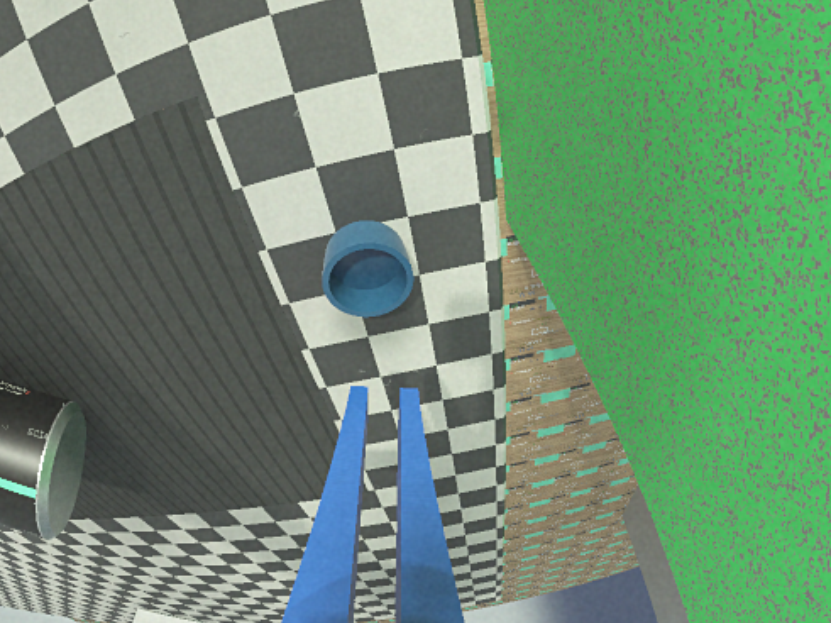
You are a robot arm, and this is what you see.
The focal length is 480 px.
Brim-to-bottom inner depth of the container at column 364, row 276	13 millimeters
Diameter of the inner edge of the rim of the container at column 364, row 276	27 millimeters
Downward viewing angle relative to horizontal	49 degrees
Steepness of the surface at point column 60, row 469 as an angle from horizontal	90 degrees
